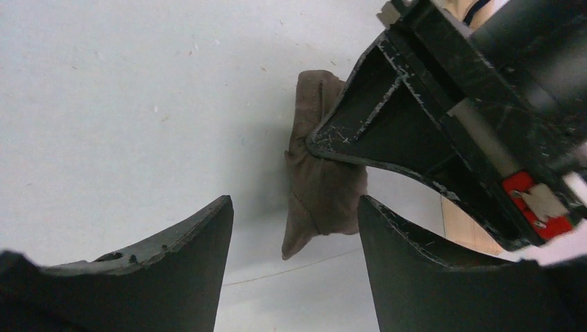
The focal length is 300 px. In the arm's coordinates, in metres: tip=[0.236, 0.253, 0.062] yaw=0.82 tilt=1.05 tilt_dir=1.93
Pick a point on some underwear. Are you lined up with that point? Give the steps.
Underwear: at (322, 182)
Where the gripper would land, going straight down: (247, 194)
Gap right in the image ≈ 0.026 m
Gap up in the image ≈ 0.009 m
Image right, in the arm's axes = (cos(yaw), sin(yaw)) = (cos(0.82), sin(0.82)) = (0.682, 0.731)
Image up, in the arm's axes = (-sin(yaw), cos(yaw)) = (-0.731, 0.682)
Move = gap right * image right + gap up * image up = 0.026 * (0.682, 0.731) + 0.009 * (-0.731, 0.682) = (0.011, 0.025) m
New position = tip + move = (0.236, 0.253) + (0.011, 0.025) = (0.247, 0.278) m
Distance to move = sqrt(0.011^2 + 0.025^2) = 0.027 m
Lined up (within 0.02 m)? 0.027 >= 0.02, so no
